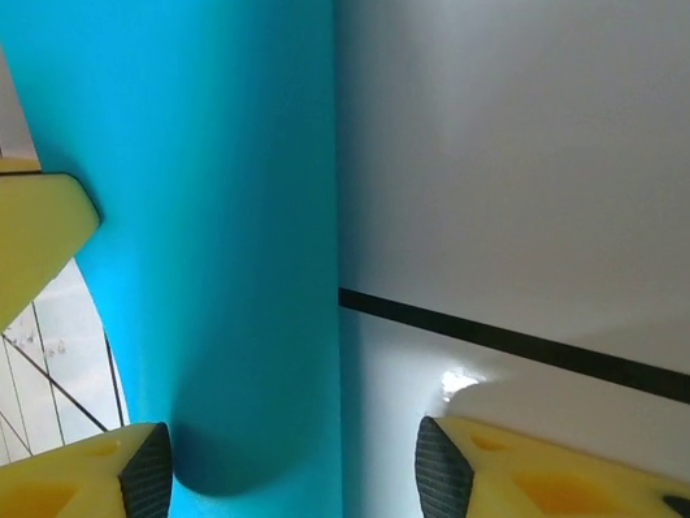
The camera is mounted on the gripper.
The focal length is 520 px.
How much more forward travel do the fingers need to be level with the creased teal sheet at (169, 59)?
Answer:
around 29 mm
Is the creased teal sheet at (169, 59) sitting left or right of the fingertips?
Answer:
left
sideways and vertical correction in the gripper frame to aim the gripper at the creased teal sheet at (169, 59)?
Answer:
22 mm to the left and 63 mm up
